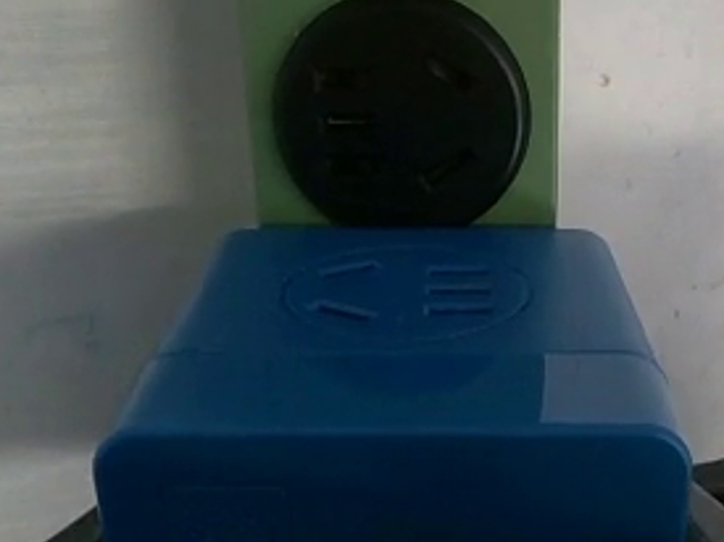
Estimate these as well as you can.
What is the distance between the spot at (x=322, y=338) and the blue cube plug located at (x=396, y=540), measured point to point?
2.6 cm
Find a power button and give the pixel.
No power button in this image
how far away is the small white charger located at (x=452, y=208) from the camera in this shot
Can't see any small white charger
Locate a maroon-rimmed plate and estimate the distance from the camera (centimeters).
Not in the image
